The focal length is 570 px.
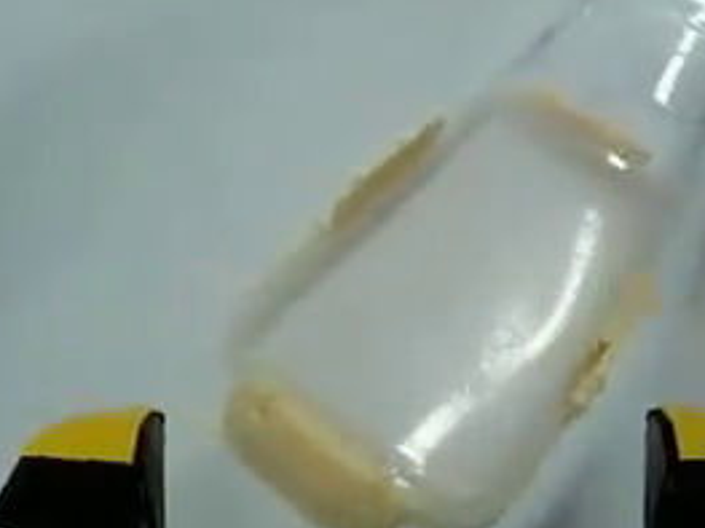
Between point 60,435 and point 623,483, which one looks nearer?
point 60,435

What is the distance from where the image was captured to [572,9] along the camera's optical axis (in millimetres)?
313

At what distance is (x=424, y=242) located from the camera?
217 millimetres

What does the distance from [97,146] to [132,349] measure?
0.346ft

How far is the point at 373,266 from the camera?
212mm

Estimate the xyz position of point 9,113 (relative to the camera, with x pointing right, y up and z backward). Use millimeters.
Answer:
(-184, 68, -254)

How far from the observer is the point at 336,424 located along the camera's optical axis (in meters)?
0.180

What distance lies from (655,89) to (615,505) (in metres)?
0.225

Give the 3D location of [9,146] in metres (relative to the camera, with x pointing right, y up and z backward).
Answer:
(-0.173, 0.049, -0.243)

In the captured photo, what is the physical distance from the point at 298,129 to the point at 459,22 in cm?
12.4

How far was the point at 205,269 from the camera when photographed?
0.210 metres

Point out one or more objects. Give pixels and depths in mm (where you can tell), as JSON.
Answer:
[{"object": "clear plastic food container", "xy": [486, 293]}, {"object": "white worktop", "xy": [20, 89], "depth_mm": 265}]

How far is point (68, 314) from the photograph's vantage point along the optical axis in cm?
19.7

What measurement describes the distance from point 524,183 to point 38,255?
0.207 metres

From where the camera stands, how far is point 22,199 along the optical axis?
225 mm

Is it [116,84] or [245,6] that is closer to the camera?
[116,84]

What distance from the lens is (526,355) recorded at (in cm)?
19.1

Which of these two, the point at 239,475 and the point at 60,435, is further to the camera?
the point at 239,475
